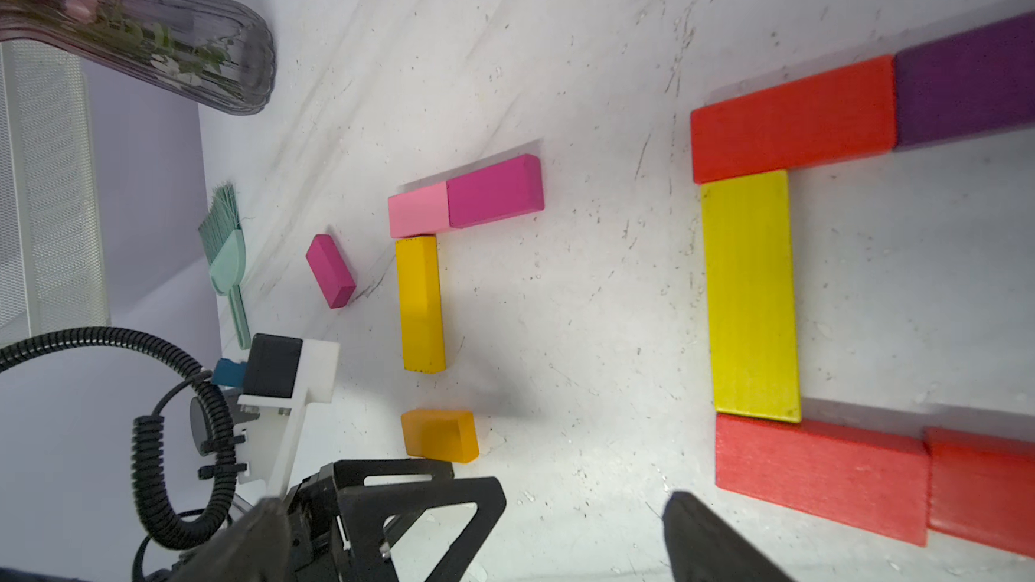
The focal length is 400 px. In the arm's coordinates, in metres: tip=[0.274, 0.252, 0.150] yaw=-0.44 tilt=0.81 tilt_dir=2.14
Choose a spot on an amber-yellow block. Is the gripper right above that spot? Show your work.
Amber-yellow block: pixel (421, 305)
Going straight down, the gripper lands at: (656, 387)
Gap right in the picture: about -0.151 m
Gap up in the picture: about 0.028 m
Picture right, in the arm's axes = (cos(yaw), sin(yaw)) = (cos(-0.44), sin(-0.44)) = (0.905, -0.426)
Picture up, in the arm's axes = (-sin(yaw), cos(yaw)) = (0.426, 0.905)
Move = gap right * picture right + gap up * picture up = -0.151 * (0.905, -0.426) + 0.028 * (0.426, 0.905) = (-0.125, 0.090) m
Target = tip + move = (0.274, 0.252) + (-0.125, 0.090) = (0.149, 0.342) m
Distance to move = sqrt((-0.125)^2 + 0.090^2) = 0.154 m
Lined up (within 0.02 m)? 0.154 >= 0.02, so no
